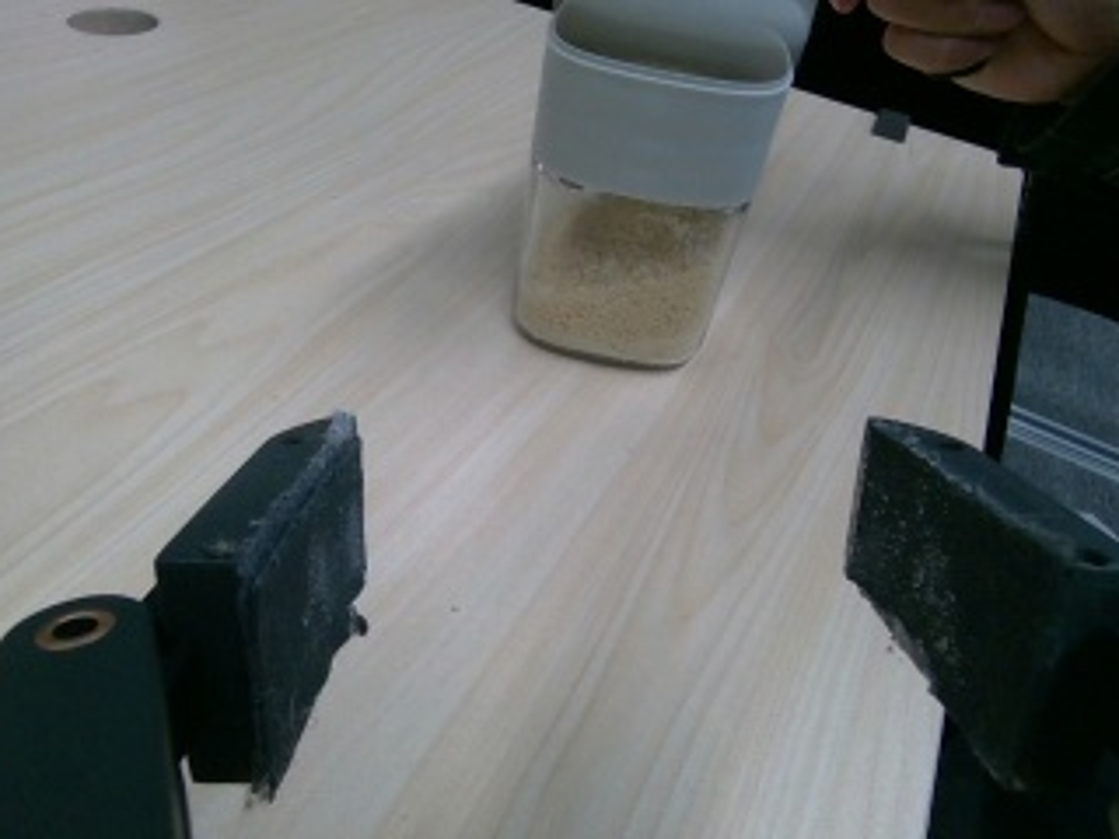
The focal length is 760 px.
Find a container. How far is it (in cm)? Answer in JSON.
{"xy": [669, 78], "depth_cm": 20.7}
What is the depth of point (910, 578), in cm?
8.8
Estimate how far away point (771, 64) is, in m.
0.21
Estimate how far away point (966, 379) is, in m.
0.30
